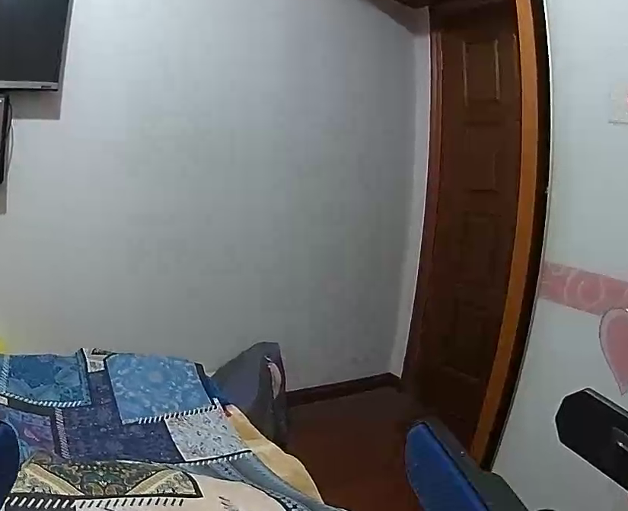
- is point (288, 93) nearer to camera compared to point (559, 92)
(yes/no)
- no
- From the camera, how far is point (396, 251)? Roughly is fine.
- 2.4m
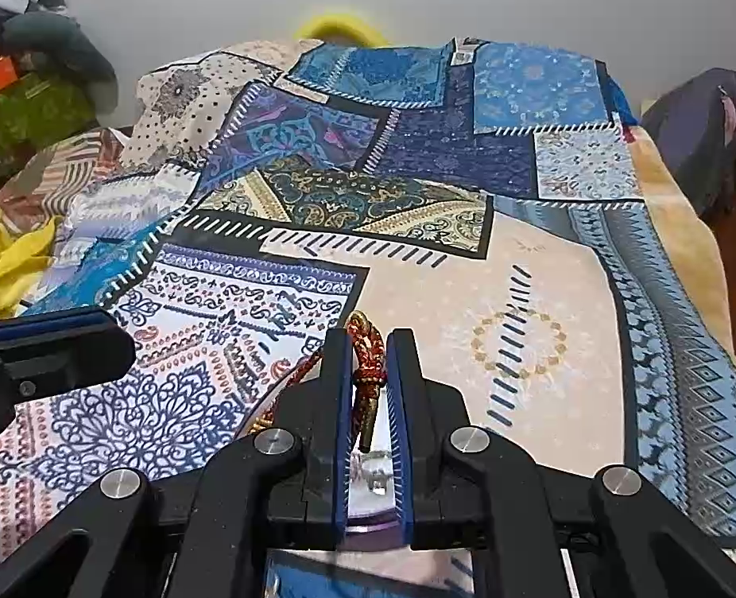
- is point (319, 327) nearer to camera compared to point (389, 215)
(yes/no)
- yes
- From the camera, how far is point (187, 252)? Roughly is fine.
- 0.4m
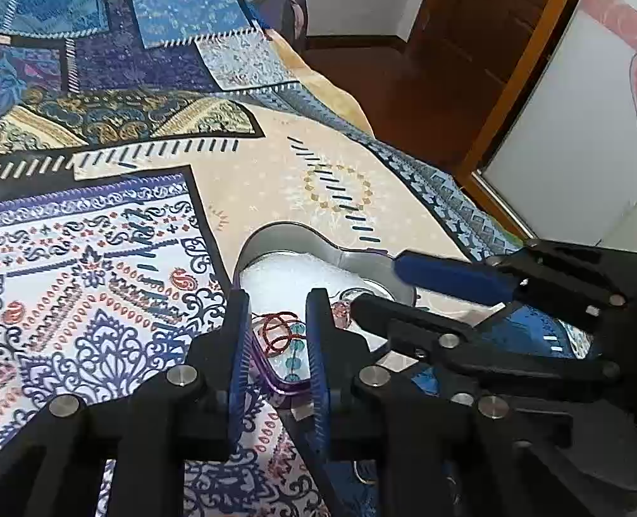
- is point (477, 284) nearer to camera compared to point (324, 157)
(yes/no)
- yes
- From the camera, how far is point (394, 87)? Roughly is fine.
- 1.8m
